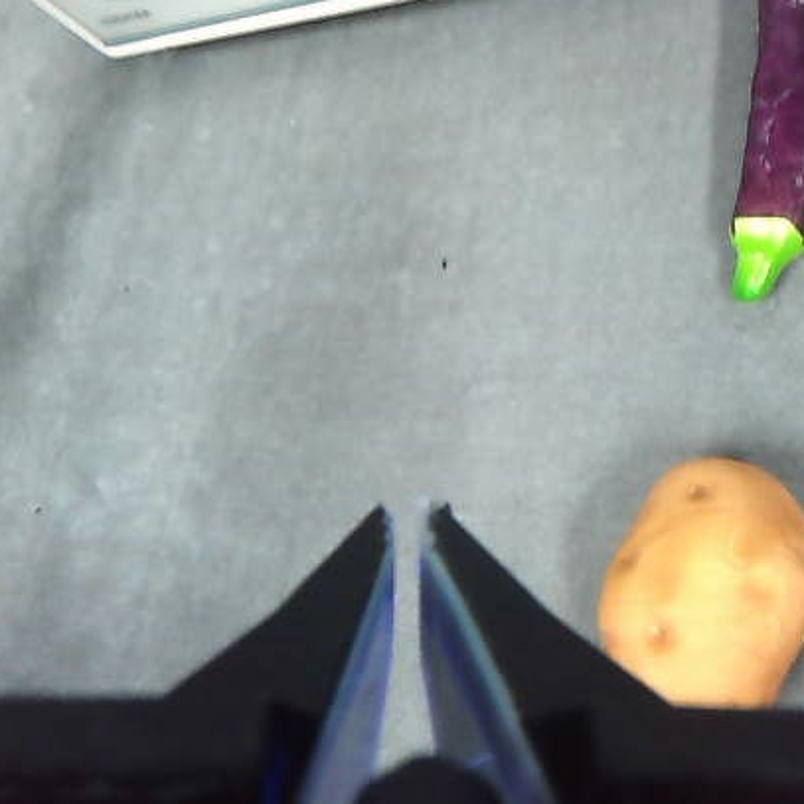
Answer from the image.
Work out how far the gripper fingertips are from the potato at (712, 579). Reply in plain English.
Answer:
The separation between the fingertips and the potato at (712, 579) measures 172 millimetres.
